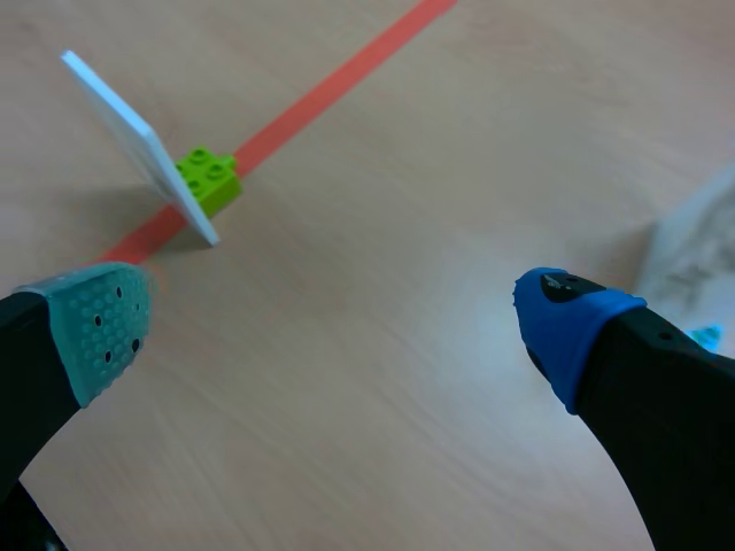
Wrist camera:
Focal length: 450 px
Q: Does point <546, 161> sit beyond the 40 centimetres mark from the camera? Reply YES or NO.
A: NO.
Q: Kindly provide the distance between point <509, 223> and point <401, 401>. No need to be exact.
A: My estimate is 12 centimetres.
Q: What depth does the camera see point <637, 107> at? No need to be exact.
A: It's roughly 30 centimetres from the lens.
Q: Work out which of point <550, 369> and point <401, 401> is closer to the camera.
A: Point <550, 369> is closer.
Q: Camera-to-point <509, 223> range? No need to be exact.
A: Maybe 27 centimetres.
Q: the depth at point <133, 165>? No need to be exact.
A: Around 29 centimetres.
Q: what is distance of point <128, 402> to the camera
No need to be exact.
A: 24 centimetres, roughly.
